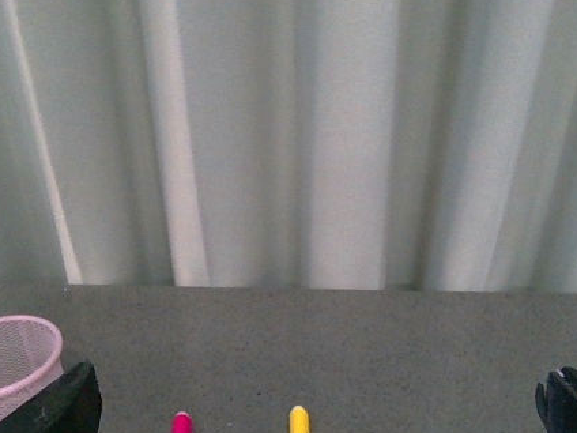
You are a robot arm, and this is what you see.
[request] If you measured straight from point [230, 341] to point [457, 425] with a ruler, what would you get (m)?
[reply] 0.234 m
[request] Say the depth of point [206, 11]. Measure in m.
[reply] 0.511 m
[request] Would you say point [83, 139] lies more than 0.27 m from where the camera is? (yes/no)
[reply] yes
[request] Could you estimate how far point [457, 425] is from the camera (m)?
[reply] 0.453 m
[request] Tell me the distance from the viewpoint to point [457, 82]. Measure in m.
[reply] 0.588 m
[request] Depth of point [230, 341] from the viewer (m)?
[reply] 0.556 m
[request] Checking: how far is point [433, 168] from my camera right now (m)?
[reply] 0.640 m
